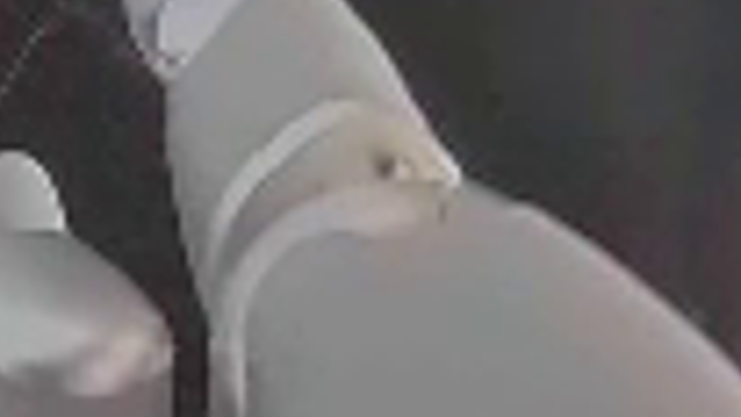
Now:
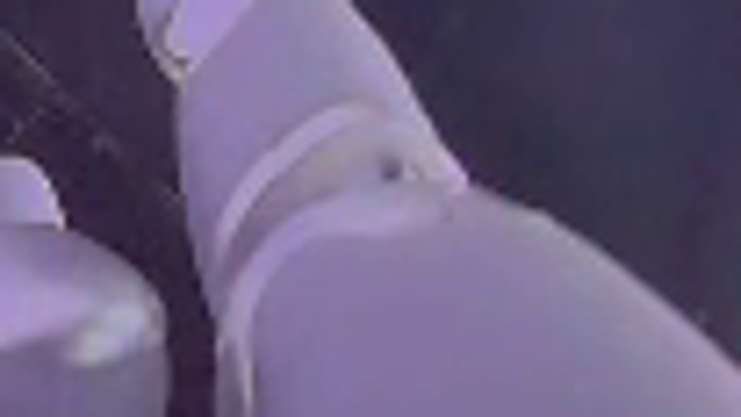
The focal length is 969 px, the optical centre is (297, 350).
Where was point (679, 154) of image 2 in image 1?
[699, 91]
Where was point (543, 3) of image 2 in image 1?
out of view
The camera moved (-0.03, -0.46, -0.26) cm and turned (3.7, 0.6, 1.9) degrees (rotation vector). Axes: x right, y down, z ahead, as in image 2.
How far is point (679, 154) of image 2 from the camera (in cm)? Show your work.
Match in image 1: (699, 91)
Lens distortion: too large to triangulate
Estimated depth ≈ 117.3 cm
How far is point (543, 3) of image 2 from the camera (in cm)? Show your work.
Match in image 1: out of view, so can't triangulate
Estimated depth ≈ 110.5 cm
